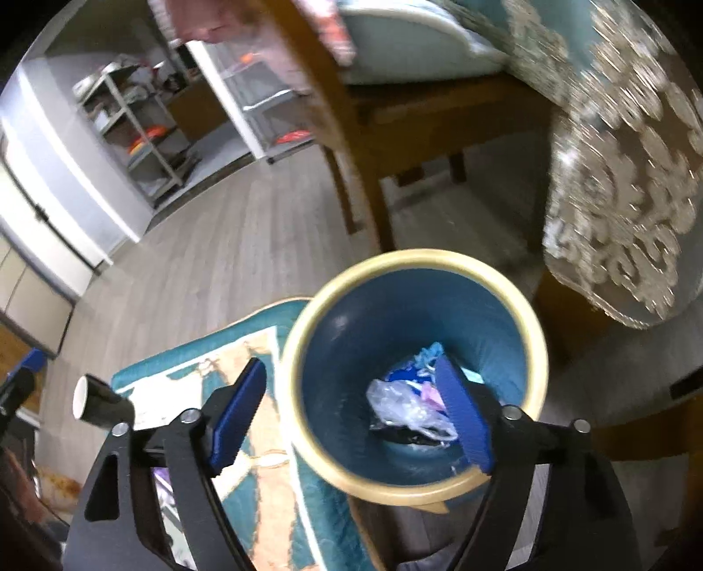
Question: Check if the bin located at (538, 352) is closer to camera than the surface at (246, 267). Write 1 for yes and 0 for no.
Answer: 1

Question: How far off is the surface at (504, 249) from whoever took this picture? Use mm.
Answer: 568

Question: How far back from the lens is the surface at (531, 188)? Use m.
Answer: 0.638

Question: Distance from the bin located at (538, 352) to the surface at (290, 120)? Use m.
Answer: 1.513

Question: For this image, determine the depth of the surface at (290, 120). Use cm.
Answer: 123.4

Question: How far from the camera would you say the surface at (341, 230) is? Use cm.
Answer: 77.3

